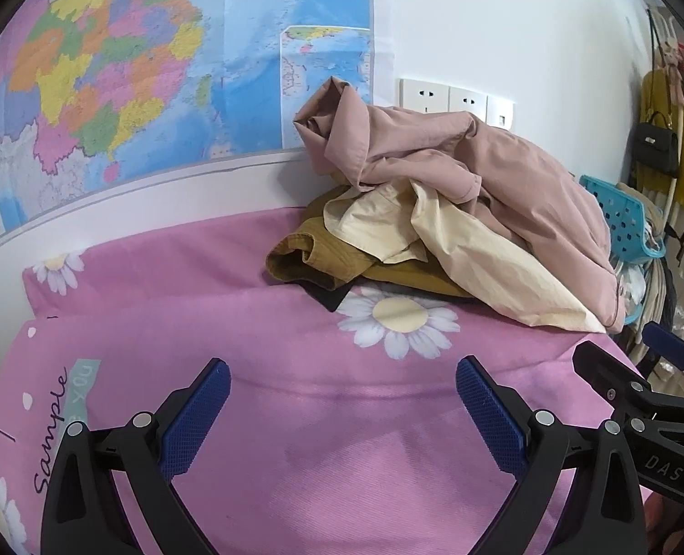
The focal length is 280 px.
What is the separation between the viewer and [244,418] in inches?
8.28

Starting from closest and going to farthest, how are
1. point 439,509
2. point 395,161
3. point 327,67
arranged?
point 439,509 → point 395,161 → point 327,67

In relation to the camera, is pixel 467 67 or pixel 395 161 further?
pixel 467 67

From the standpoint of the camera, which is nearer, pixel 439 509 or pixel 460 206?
pixel 439 509

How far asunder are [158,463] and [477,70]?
0.583m

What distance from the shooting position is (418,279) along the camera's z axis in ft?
1.035

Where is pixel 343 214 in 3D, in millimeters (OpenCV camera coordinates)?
(1, -72, 316)

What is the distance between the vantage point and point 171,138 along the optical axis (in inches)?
12.08

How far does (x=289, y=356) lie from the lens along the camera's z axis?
26.9cm

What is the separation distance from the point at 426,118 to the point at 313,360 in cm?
29.2

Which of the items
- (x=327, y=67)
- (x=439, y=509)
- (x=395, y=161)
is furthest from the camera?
(x=327, y=67)

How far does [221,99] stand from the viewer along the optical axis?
300 millimetres

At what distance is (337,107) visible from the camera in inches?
10.18

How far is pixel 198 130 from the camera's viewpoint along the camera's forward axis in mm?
315

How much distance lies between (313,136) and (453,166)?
15.2 cm

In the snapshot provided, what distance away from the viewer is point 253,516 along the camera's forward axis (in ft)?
0.459

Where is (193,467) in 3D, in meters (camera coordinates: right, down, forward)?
(-0.120, 0.154, 0.165)

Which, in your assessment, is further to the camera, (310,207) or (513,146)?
(310,207)

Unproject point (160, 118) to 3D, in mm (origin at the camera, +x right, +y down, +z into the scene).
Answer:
(-251, -224, 285)

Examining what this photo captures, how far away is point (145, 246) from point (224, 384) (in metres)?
0.390

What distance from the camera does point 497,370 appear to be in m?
0.243

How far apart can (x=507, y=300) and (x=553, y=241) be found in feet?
0.286

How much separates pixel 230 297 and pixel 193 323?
0.060 m
